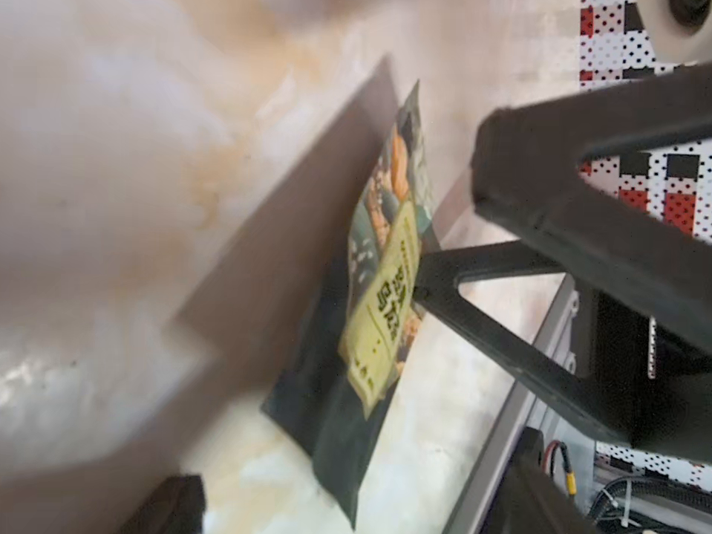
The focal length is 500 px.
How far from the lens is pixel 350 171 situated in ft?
0.437

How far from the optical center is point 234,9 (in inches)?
3.63

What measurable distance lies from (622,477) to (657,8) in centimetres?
50.6

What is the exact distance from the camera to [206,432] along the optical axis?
0.106m

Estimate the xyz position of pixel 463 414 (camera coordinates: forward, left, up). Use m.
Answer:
(0.230, -0.048, -0.060)

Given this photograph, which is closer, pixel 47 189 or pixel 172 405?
pixel 47 189

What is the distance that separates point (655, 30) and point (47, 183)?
0.573 feet

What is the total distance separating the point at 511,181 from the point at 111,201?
6.6 centimetres

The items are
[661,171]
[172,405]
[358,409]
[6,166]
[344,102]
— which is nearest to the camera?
[6,166]

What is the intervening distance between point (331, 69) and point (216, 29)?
0.036 m

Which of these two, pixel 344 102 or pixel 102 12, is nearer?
pixel 102 12

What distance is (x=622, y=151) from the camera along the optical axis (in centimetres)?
8.2

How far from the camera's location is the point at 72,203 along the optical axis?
7.6 centimetres

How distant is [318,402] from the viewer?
0.135 meters

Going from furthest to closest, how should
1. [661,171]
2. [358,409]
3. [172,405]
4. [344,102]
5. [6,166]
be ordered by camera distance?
[661,171]
[358,409]
[344,102]
[172,405]
[6,166]

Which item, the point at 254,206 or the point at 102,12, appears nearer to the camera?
the point at 102,12

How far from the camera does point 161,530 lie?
0.086 metres

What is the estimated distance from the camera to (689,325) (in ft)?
0.254

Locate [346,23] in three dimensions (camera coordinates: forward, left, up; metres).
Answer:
(0.120, 0.002, 0.058)

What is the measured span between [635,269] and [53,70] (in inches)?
3.55

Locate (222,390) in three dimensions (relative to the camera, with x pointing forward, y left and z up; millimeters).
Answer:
(108, 28, -24)

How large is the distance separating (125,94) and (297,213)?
4.8 cm

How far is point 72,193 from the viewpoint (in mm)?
75
